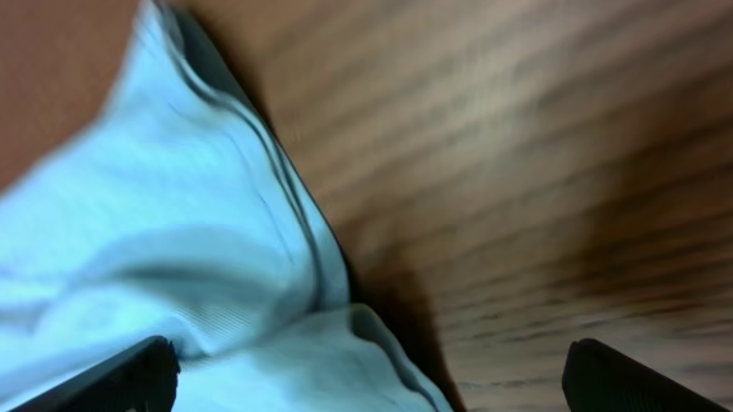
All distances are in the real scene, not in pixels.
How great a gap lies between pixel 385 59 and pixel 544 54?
0.042 meters

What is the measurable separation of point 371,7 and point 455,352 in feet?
0.347

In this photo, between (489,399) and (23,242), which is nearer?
(489,399)

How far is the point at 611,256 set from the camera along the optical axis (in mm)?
106

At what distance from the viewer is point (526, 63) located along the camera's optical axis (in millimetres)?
104

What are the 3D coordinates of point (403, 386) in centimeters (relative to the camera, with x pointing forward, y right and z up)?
(13.7, 1.2, -6.0)

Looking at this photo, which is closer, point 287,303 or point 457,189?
point 457,189

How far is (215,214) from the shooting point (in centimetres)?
15.6

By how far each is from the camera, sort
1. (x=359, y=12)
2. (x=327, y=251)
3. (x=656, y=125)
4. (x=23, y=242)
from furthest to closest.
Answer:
(x=23, y=242) > (x=327, y=251) > (x=359, y=12) > (x=656, y=125)

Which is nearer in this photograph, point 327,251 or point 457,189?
point 457,189

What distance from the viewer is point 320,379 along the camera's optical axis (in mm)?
144

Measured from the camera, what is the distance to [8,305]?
0.232m

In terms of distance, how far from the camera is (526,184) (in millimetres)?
110

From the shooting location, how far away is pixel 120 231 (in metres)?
0.179

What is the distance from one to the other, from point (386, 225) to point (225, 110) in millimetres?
64

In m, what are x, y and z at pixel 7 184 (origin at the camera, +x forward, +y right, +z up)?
(0.214, -0.185, 0.011)

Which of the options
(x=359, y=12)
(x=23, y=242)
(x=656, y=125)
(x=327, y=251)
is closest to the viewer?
(x=656, y=125)

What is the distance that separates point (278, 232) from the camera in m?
0.146

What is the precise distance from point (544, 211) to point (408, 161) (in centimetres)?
4.0

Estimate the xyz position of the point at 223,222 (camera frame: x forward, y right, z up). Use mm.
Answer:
(155, -53, -6)

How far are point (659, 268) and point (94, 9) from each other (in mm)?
208

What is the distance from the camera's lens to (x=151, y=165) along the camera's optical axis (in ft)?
0.516

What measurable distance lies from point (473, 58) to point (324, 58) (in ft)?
0.146
